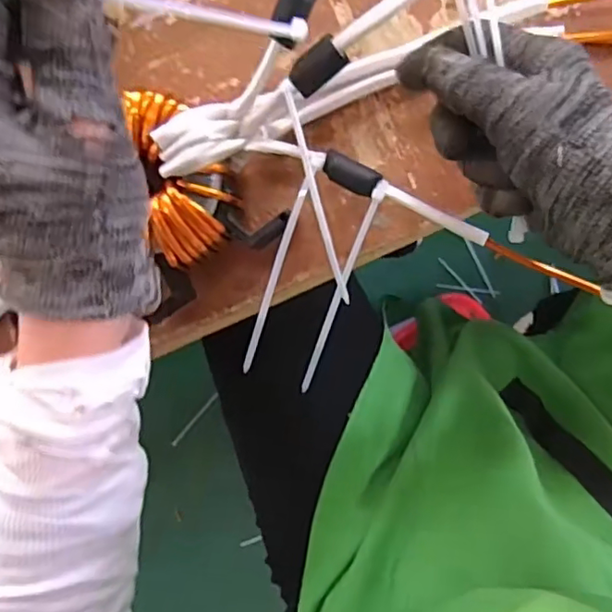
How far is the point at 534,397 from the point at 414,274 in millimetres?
551

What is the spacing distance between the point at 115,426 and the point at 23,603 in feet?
0.286

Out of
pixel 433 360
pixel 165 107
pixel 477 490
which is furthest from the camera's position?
pixel 433 360

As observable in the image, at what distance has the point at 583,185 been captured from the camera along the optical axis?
0.699 ft

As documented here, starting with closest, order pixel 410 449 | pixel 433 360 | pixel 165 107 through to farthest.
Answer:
pixel 165 107
pixel 410 449
pixel 433 360

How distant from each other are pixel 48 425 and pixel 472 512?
271mm

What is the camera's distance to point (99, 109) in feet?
0.697

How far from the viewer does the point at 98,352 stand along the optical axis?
0.248 metres

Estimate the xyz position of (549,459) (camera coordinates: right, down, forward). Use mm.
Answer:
(202, 128, 443)

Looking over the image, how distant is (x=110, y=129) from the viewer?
21.3cm

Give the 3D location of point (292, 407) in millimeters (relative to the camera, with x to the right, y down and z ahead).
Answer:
(-6, 83, 469)

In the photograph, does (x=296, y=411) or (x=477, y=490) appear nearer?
(x=477, y=490)

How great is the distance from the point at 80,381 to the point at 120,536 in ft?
0.311

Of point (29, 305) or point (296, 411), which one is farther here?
point (296, 411)

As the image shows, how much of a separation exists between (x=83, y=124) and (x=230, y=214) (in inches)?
4.70

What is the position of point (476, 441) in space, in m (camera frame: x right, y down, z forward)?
(0.133, 0.105, 0.424)

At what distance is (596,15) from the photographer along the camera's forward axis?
306 mm

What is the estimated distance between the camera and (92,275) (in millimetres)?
225

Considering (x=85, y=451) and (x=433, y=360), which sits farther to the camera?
(x=433, y=360)

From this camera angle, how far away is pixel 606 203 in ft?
0.694

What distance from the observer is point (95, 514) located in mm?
273

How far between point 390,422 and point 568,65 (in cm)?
30.6

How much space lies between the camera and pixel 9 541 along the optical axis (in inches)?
10.32
